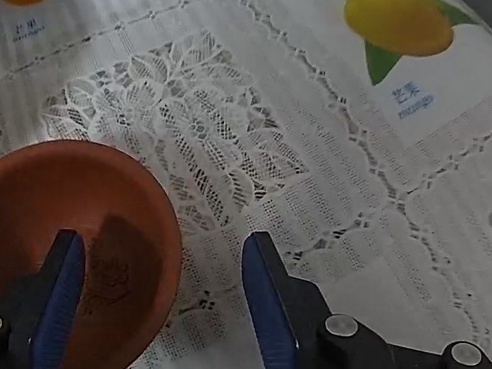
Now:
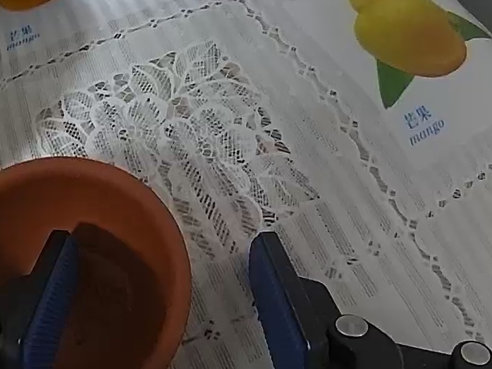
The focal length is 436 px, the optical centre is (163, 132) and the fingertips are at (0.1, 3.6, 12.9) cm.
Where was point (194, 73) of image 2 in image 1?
[189, 59]
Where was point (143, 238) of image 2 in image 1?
[140, 215]
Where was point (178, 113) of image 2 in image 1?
[173, 94]
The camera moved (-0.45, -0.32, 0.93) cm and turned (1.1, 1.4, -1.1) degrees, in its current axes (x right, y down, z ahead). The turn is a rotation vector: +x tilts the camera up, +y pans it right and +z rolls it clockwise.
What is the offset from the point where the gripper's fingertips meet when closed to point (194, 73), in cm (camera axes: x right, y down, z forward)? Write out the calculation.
In image 1: (189, 59)
Lens distortion: small
Without the rotation = (189, 59) rotated by (-1.1, -1.4, 1.1) degrees = (180, 68)
Parallax in x = 180 − 194 = -14 px
Pixels from centre = 180 − 163 = 17 px
Depth = (focal length × move right − pixels from centre × move ahead) ÷ parallax = (436 × (-0.45) − 17 × 0.93) ÷ (-14) = (-196.2 − 15.81) ÷ (-14) = -212.01 ÷ (-14) = 15.1 cm
Right of the camera = (x − centre x) × depth ÷ focal length = (194 − 163) × 15.1 ÷ 436 = 1.1 cm
Down from the camera = (y − centre y) × depth ÷ focal length = (73 − 132) × 15.1 ÷ 436 = -2.0 cm
Offset = (right, down, depth) − fingertips = (1.1, -2.0, 15.1) − (0.1, 3.6, 12.9) = (1.0, -5.6, 2.2) cm
Is that point where the fingertips would close? no
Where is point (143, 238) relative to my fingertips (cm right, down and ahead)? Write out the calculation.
In image 1: (140, 215)
Lens distortion: small
Without the rotation = (140, 215) rotated by (-1.1, -1.4, 1.1) degrees = (128, 223)
Parallax in x = 128 − 143 = -15 px
Pixels from centre = 128 − 163 = -35 px
Depth = (focal length × move right − pixels from centre × move ahead) ÷ parallax = (436 × (-0.45) − (-35) × 0.93) ÷ (-15) = (-196.2 − (-32.55)) ÷ (-15) = -163.65 ÷ (-15) = 10.9 cm
Right of the camera = (x − centre x) × depth ÷ focal length = (143 − 163) × 10.9 ÷ 436 = -0.5 cm
Down from the camera = (y − centre y) × depth ÷ focal length = (238 − 132) × 10.9 ÷ 436 = 2.7 cm
Offset = (right, down, depth) − fingertips = (-0.5, 2.7, 10.9) − (0.1, 3.6, 12.9) = (-0.6, -0.9, -2.0) cm
Is that point where the fingertips would close? maybe
